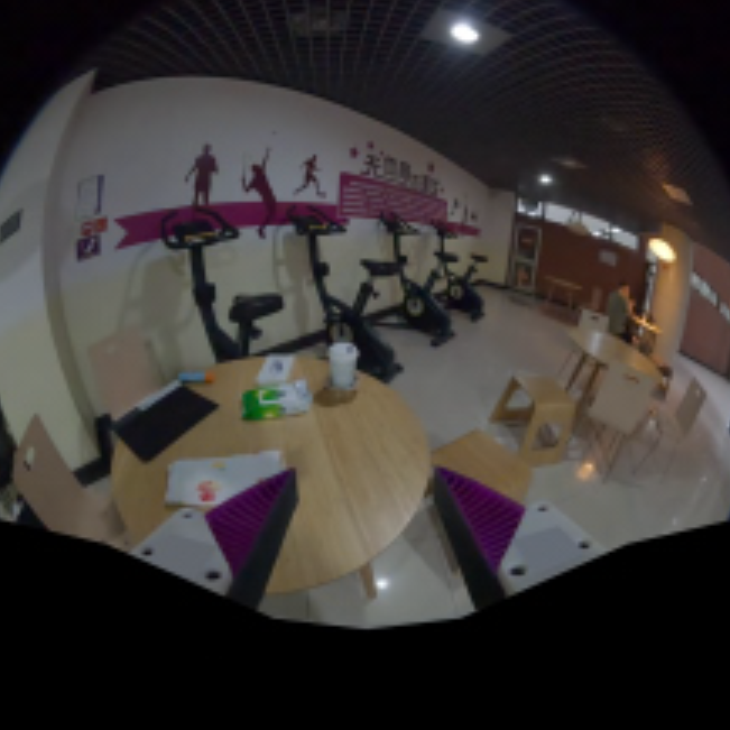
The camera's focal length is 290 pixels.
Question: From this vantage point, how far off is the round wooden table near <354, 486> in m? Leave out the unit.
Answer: 0.6

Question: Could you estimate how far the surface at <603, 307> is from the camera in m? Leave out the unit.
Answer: 5.5

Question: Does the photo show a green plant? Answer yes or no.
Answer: no

